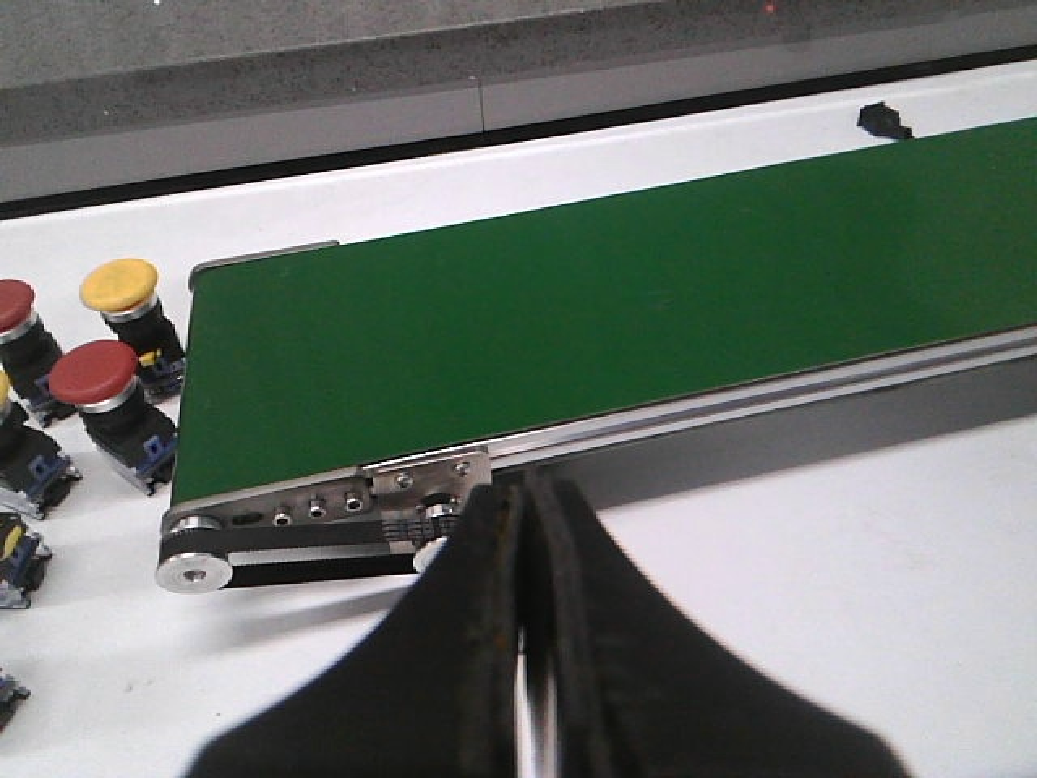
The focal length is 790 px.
**Not the length, the width: how wide is the yellow button @ (120, 284)? Round it. Don't use digits.**
four centimetres

**Estimate depth: the red button @ (94, 371). Round it. Don't use digits.**
thirty-seven centimetres

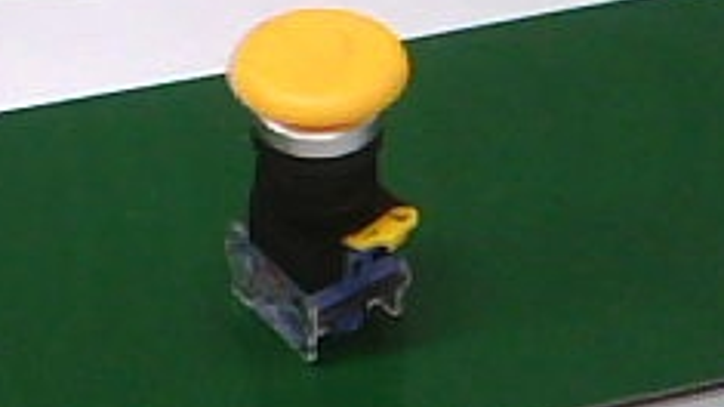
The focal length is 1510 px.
**Estimate depth: the yellow button @ (315, 66). Round it. Don't use digits.**
thirty-two centimetres

